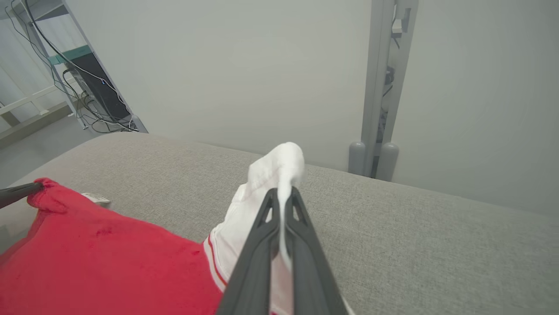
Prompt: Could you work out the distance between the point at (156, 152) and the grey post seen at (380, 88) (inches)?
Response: 18.0 inches.

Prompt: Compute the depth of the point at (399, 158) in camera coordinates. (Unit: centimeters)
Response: 50.8 centimeters.

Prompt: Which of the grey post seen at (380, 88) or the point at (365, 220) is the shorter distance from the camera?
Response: The point at (365, 220).

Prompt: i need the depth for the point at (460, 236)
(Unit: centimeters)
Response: 18.7 centimeters.

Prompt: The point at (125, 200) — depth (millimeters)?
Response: 289 millimeters.

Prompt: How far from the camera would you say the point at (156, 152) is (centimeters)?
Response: 39.8 centimeters.

